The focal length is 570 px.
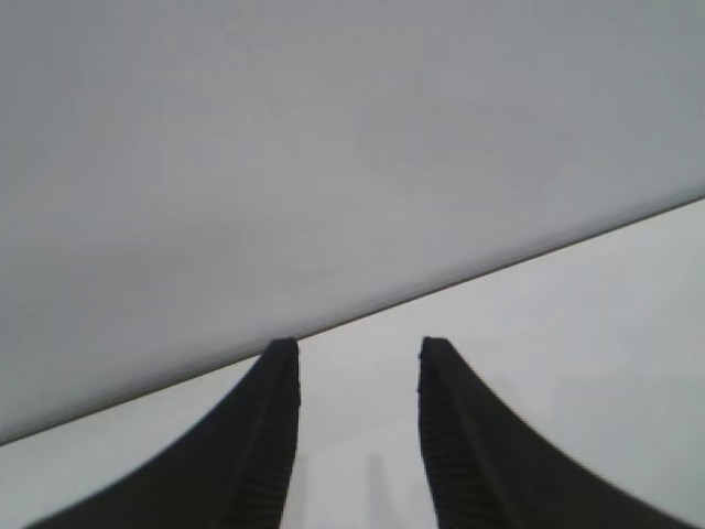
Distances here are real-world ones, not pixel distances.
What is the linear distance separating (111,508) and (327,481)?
21.1 centimetres

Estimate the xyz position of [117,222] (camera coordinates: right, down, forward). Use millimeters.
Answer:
(-85, -10, 200)

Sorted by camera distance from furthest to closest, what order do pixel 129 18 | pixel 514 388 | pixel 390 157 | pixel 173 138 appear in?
pixel 514 388 > pixel 390 157 > pixel 173 138 > pixel 129 18

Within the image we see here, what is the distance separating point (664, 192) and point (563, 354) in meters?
0.117

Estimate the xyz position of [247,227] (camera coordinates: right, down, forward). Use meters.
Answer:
(-0.044, -0.009, 0.225)

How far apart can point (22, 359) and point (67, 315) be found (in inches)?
1.38

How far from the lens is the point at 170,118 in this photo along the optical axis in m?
0.174

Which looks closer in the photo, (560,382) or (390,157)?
(390,157)

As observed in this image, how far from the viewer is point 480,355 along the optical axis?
0.291 metres

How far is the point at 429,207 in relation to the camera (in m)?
0.258

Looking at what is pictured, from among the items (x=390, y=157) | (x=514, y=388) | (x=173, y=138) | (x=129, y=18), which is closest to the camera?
(x=129, y=18)

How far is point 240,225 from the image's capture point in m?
0.223

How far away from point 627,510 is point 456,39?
15.8cm

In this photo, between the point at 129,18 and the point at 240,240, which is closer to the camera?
the point at 129,18

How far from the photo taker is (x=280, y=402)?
97mm

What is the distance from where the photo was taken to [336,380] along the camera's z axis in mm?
287

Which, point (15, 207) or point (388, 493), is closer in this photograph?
point (15, 207)

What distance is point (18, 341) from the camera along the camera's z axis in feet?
0.762

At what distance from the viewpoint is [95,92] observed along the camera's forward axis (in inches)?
6.27

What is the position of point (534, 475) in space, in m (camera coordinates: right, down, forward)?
(0.022, 0.029, 0.073)

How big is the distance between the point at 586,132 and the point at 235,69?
0.533 feet

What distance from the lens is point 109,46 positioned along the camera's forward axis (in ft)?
0.494

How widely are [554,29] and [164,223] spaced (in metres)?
0.154
